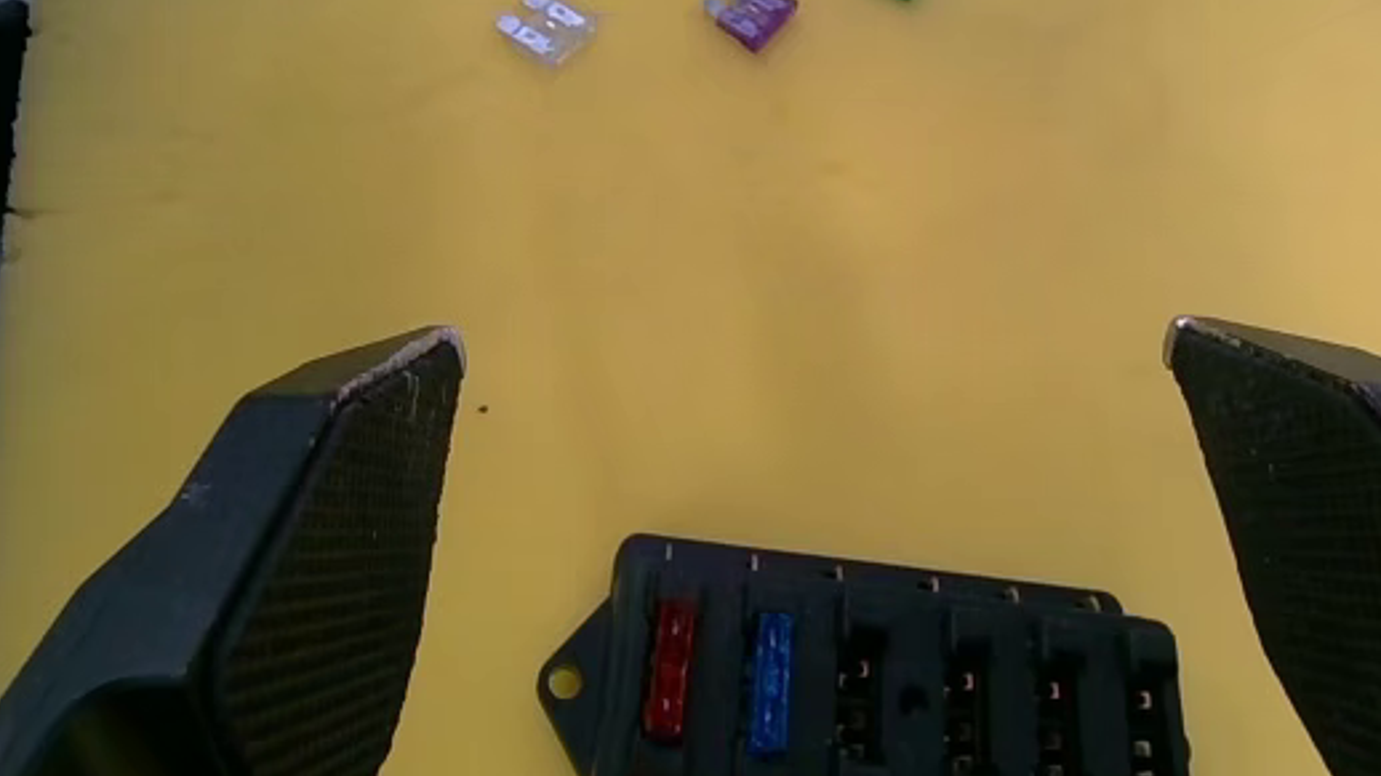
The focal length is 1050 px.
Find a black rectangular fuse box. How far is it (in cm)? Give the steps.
Location: (769, 713)
Endpoints: (538, 692), (1186, 751)
Size in the image = √((1186 - 538)² + (751 - 692)²) = 651 px
Actual size ≈ 10.2 cm
Distance from the camera = focal length · actual size / size in the image = 1050 · 10.2 / 651 = 16.5 cm
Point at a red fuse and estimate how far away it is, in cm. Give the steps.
Location: (675, 625)
Endpoints: (660, 738), (678, 601)
Size in the image = √((678 - 660)² + (738 - 601)²) = 138 px
Actual size ≈ 2.0 cm
Distance from the camera = focal length · actual size / size in the image = 1050 · 2.0 / 138 = 15.2 cm
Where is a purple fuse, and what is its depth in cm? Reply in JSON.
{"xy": [753, 12], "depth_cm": 24.5}
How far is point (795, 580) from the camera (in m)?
0.166
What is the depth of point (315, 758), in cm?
6.7
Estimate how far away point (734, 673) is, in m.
0.158
